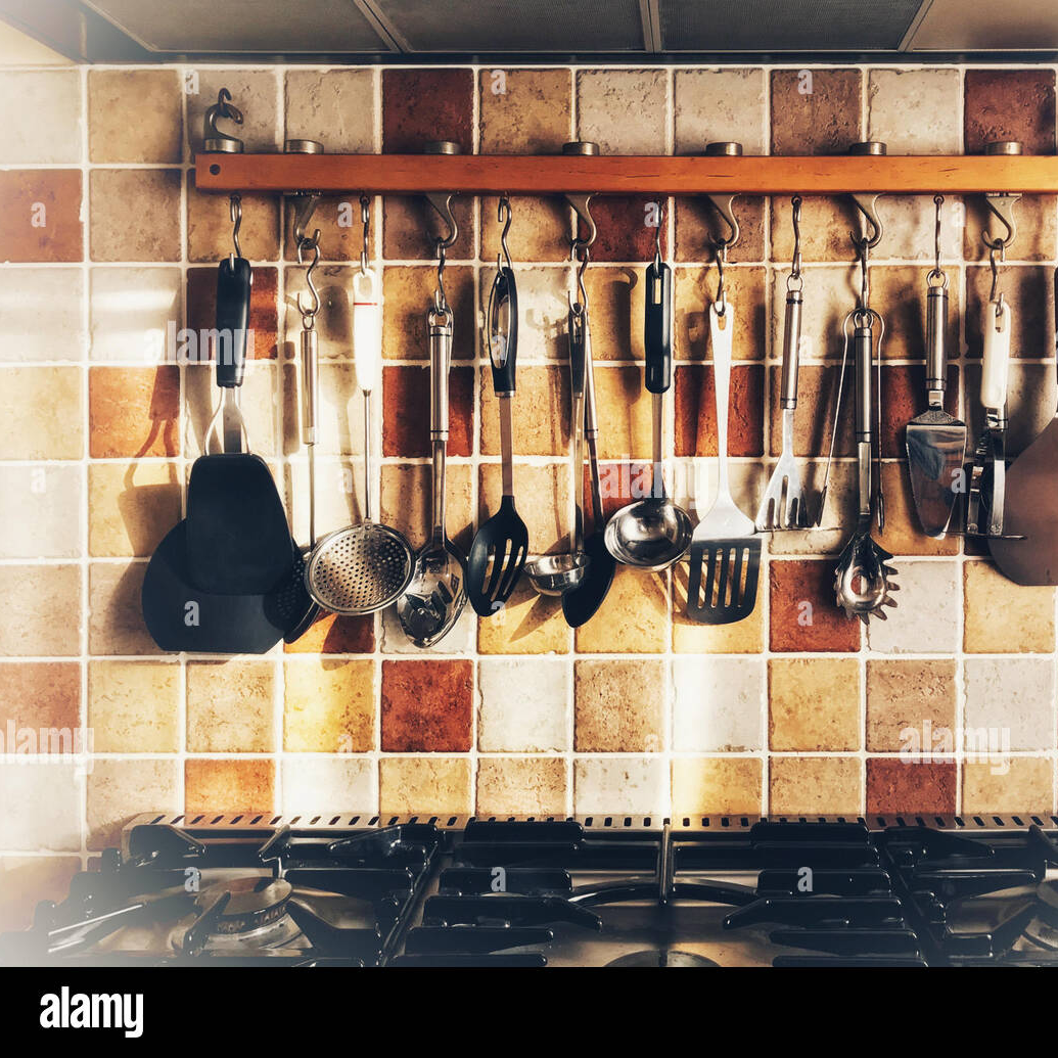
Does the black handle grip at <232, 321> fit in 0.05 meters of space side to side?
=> Yes.
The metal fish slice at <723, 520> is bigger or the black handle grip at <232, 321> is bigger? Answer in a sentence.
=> Measured along its longest side, the larger of the metal fish slice at <723, 520> and the black handle grip at <232, 321> is the metal fish slice.
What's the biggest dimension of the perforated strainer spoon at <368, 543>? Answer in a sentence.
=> Along its longest axis, the perforated strainer spoon at <368, 543> measures 0.35 meters.
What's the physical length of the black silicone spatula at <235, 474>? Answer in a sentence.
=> The overall length of the black silicone spatula at <235, 474> works out to 0.34 meters.
